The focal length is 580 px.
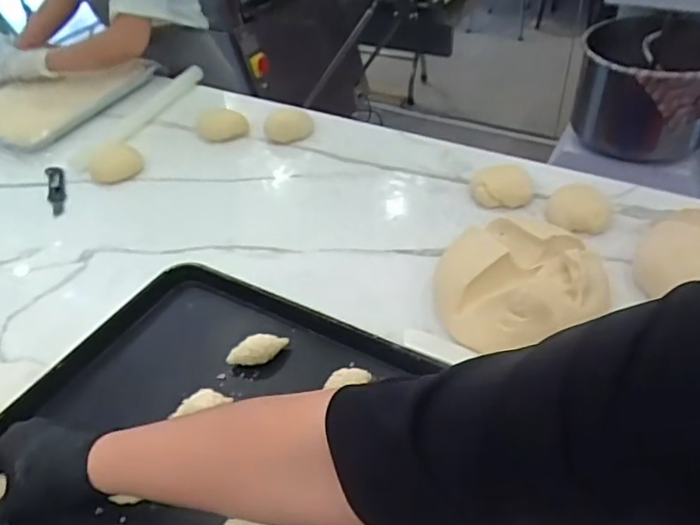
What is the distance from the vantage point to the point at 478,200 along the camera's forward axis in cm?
96.5

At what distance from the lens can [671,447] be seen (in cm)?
27.0

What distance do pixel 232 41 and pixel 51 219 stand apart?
153.2cm

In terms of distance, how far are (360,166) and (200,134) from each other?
35.7 centimetres

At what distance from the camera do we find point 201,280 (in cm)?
77.1

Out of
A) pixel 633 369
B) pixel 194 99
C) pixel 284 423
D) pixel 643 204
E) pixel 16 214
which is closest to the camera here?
pixel 633 369

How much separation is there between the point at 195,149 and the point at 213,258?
1.237 ft

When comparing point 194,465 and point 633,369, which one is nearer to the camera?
point 633,369

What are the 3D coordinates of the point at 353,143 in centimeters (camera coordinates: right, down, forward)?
(0.7, -23.1, 112.4)

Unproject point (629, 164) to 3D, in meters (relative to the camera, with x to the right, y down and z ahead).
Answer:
(0.824, -0.290, 1.715)

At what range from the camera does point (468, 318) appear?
730 mm

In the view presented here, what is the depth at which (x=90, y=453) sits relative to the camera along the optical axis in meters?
0.484

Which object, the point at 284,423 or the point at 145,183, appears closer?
the point at 284,423

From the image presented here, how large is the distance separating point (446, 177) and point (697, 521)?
81.0 cm

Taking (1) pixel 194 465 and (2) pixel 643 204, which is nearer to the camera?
(1) pixel 194 465

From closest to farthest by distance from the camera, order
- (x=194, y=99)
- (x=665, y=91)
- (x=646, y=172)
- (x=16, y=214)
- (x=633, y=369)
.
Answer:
(x=633, y=369) → (x=16, y=214) → (x=194, y=99) → (x=665, y=91) → (x=646, y=172)

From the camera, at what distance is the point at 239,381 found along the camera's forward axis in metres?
0.663

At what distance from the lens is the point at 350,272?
88.7 centimetres

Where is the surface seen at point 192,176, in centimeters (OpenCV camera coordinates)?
(-30.2, -16.5, 111.4)

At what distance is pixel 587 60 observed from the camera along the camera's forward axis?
5.581 feet

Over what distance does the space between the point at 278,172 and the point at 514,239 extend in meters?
0.488

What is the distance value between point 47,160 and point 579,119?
158.8 centimetres

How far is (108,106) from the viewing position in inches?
55.16
